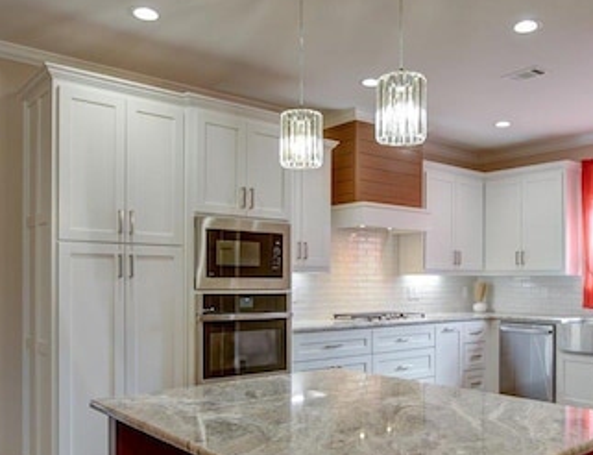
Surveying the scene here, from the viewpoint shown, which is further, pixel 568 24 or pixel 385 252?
pixel 385 252

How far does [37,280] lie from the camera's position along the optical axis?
12.6 feet

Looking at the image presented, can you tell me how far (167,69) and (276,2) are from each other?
54.0 inches

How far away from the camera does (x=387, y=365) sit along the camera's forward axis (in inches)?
197

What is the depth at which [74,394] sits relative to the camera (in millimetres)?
3573

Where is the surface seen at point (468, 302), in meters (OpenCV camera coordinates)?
(1.94, 0.85, 6.64)

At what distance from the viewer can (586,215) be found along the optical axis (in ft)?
18.5

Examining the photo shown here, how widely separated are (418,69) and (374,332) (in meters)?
2.06

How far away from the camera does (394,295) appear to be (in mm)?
6058

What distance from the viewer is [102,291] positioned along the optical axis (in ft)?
12.3

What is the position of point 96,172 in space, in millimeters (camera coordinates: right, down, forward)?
(-1161, -302, 3783)

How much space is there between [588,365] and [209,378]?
3.11m

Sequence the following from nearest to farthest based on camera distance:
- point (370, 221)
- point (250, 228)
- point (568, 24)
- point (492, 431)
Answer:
point (492, 431) < point (568, 24) < point (250, 228) < point (370, 221)

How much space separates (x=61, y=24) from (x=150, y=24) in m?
0.50

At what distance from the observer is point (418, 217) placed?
5.62m

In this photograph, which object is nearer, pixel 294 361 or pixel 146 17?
pixel 146 17

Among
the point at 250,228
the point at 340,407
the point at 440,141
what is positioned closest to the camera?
the point at 340,407

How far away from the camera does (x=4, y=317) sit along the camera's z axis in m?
4.01

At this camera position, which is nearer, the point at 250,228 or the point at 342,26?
the point at 342,26

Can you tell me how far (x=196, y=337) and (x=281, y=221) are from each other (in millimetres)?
1079

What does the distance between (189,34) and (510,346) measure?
399 cm

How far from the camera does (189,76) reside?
4646 millimetres

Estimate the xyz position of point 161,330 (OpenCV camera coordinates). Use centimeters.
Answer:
(-85, 66, 392)
